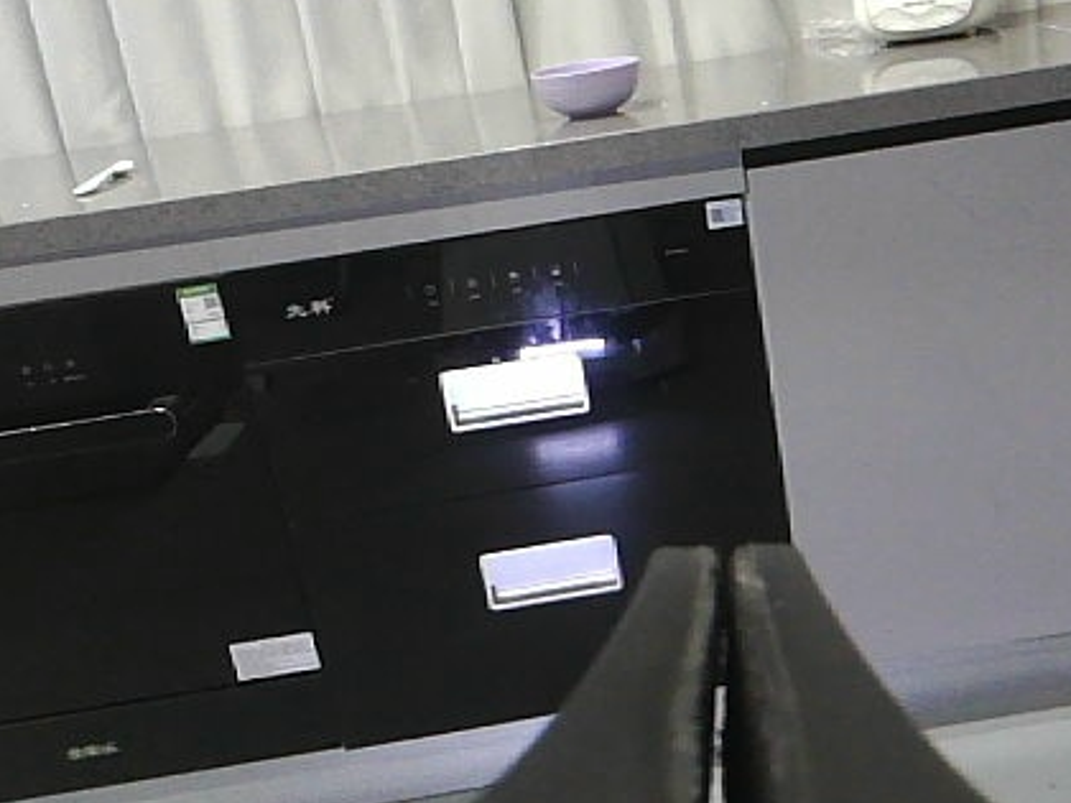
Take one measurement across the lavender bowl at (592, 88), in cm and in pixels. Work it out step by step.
Physical span ≈ 11.5 cm
Opposite edges: (538, 95), (637, 84)
Apparent span = √((637 − 538)² + (95 − 84)²) = 100 px
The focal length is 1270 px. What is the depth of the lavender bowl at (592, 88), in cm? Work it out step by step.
Depth = focal length × physical span ÷ apparent span = 1270 × 11.5 ÷ 100 = 146.1 cm
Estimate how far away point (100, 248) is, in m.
1.367
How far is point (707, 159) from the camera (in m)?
1.386
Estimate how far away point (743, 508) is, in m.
1.526
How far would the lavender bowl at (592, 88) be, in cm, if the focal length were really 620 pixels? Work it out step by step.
Depth = focal length × physical span ÷ apparent span = 620 × 11.5 ÷ 100 = 71.3 cm
